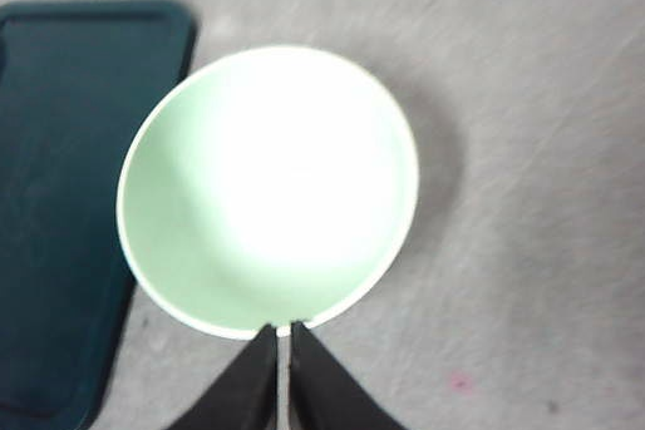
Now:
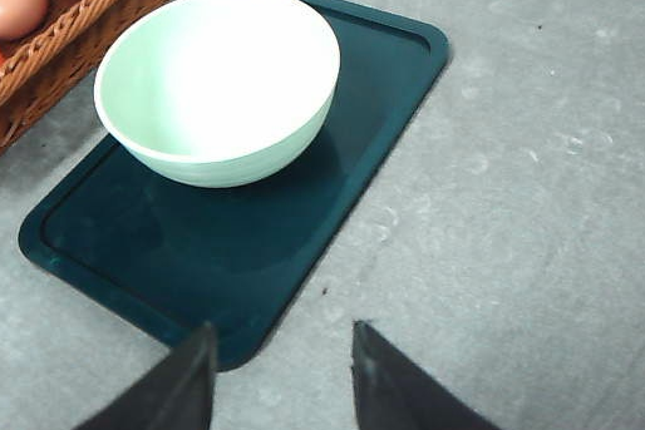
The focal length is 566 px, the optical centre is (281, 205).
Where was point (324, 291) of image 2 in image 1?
[145, 322]
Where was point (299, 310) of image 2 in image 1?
[128, 350]
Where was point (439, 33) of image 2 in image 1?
[179, 3]
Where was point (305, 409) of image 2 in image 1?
out of view
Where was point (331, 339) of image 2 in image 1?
[163, 368]
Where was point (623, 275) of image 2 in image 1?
hidden
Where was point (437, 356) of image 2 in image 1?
hidden
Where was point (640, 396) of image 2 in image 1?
[432, 316]
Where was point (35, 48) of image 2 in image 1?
out of view
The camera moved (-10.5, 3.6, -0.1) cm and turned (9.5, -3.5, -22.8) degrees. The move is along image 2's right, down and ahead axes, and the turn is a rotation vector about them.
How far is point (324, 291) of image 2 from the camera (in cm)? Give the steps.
In image 1: (145, 322)
Lens distortion: small
With the camera's turn undone = (145, 322) rotated by (-9.5, 3.5, 22.8) degrees = (121, 361)
Parallax in x = 121 − 324 = -203 px
Pixels from centre = 121 − 281 = -160 px
Depth = (focal length × move right − pixels from centre × move ahead) ÷ parallax = (566 × (-10.5) − (-160) × (-0.1)) ÷ (-203) = (-5943 − 16) ÷ (-203) = -5959 ÷ (-203) = 29.4 cm
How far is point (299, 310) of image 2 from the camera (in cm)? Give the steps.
In image 1: (128, 350)
Lens distortion: small
With the camera's turn undone = (128, 350) rotated by (-9.5, 3.5, 22.8) degrees = (93, 381)
Parallax in x = 93 − 299 = -206 px
Pixels from centre = 93 − 281 = -188 px
Depth = (focal length × move right − pixels from centre × move ahead) ÷ parallax = (566 × (-10.5) − (-188) × (-0.1)) ÷ (-206) = (-5943 − 18.8) ÷ (-206) = -5961.8 ÷ (-206) = 28.9 cm
